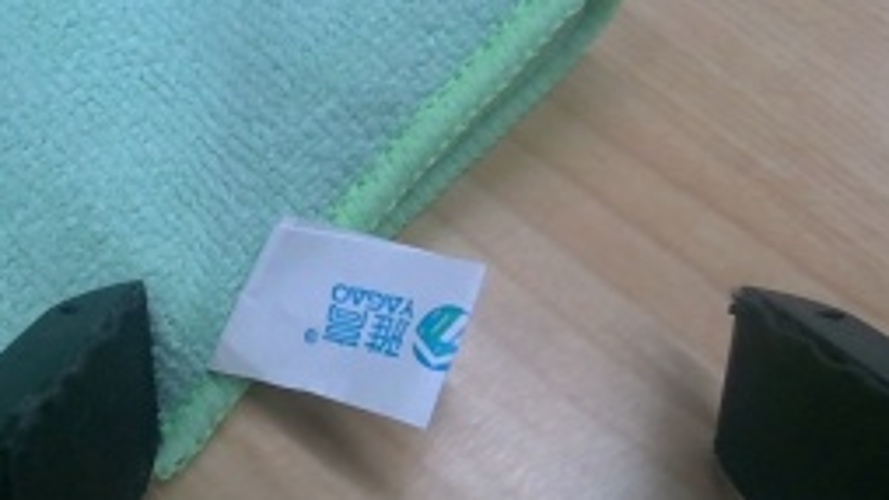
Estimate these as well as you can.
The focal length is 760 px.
1. Ignore everything else; how wide is the white tag?
Approx. 2.6 centimetres
2. The white tag — depth?
Approx. 8.9 centimetres
